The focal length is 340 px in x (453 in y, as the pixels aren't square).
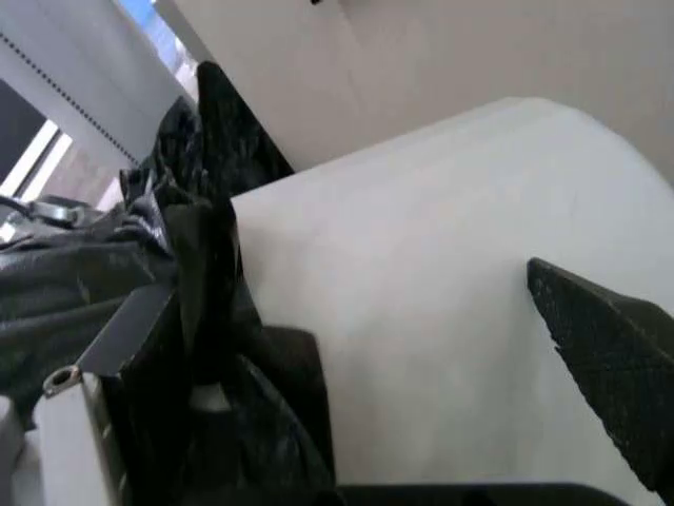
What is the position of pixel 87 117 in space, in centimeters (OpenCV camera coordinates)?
(-81.0, -33.7, 111.9)

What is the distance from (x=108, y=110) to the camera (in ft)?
3.779

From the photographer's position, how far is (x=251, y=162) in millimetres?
939

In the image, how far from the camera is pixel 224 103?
0.909 m

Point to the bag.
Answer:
(200, 274)

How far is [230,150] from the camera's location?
920mm

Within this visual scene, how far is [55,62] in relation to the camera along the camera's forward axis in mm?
1047

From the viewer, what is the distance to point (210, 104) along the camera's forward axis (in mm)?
900

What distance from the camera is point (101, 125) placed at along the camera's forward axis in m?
1.146

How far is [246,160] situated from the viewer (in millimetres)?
935

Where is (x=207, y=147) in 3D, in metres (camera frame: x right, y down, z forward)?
(-0.331, -0.212, 0.903)
